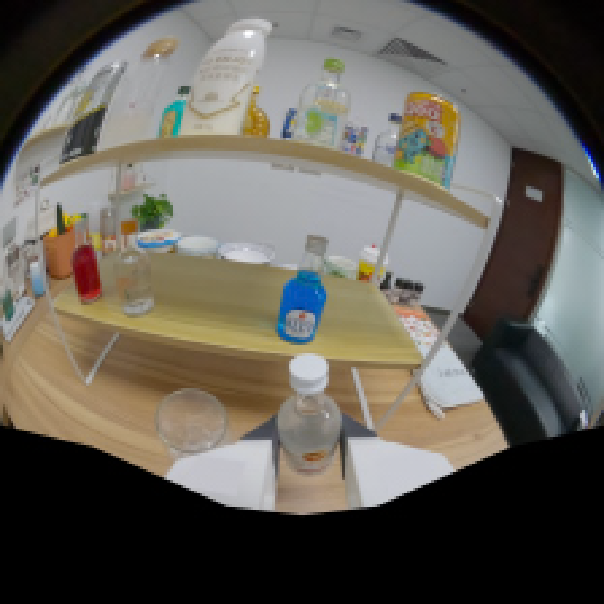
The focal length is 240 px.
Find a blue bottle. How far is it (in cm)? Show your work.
Location: (306, 297)
Edges: (295, 340), (316, 234)
Apparent size = √((316 - 295)² + (340 - 234)²) = 108 px
Physical size ≈ 9.7 cm
Depth = focal length × physical size / apparent size = 240 × 9.7 / 108 = 21.6 cm
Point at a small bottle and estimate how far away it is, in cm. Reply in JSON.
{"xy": [308, 424], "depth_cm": 10.4}
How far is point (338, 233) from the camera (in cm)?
199.7
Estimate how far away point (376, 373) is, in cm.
43.5
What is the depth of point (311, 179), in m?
1.74
